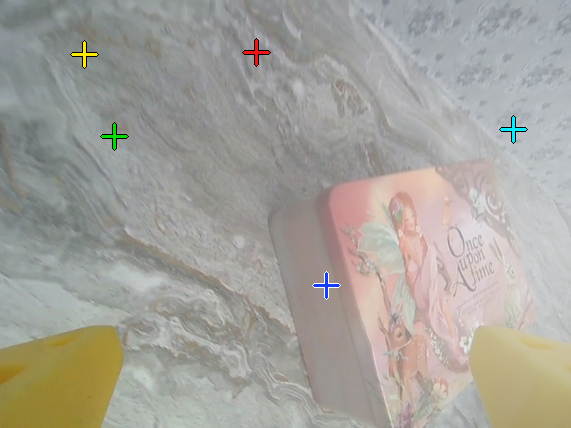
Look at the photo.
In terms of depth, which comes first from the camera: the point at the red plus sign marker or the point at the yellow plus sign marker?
point at the yellow plus sign marker

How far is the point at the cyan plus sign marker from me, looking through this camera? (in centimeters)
56.8

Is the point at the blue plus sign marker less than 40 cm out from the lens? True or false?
true

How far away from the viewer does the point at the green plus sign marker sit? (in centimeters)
24.2

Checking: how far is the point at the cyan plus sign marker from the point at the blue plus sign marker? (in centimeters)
50.8

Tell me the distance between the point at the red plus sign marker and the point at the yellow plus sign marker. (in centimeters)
14.8

